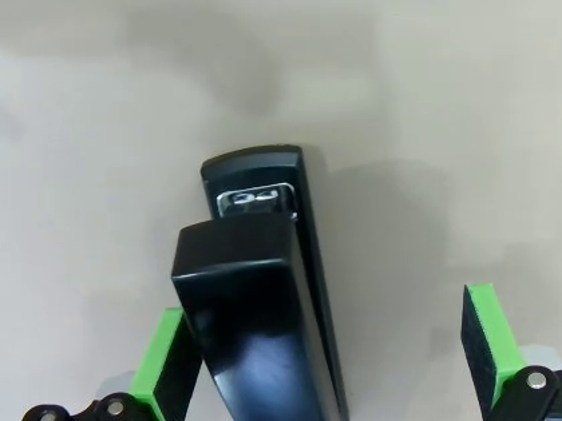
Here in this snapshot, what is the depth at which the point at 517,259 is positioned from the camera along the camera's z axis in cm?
16.3

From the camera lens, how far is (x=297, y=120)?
15.1 cm

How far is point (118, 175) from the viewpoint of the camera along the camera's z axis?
160 millimetres

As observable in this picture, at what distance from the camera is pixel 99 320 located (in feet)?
0.596

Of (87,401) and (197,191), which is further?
(87,401)

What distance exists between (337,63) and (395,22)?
0.022m

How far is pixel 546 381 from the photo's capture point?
0.295 feet

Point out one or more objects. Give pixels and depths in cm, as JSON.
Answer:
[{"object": "stapler", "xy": [258, 302], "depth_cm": 10.7}]

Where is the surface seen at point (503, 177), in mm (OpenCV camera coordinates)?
(76, -10, 153)

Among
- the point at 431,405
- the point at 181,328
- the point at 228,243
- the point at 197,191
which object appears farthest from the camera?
the point at 431,405

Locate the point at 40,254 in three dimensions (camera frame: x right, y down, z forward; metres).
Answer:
(-0.093, 0.018, 0.173)

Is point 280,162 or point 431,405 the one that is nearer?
point 280,162

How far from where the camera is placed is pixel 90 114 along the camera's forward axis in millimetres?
154

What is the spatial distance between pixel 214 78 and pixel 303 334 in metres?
0.083

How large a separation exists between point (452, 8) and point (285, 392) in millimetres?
123

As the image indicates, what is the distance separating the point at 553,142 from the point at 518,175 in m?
0.017

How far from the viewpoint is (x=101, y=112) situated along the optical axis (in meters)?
0.153

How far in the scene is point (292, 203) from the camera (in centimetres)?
15.1
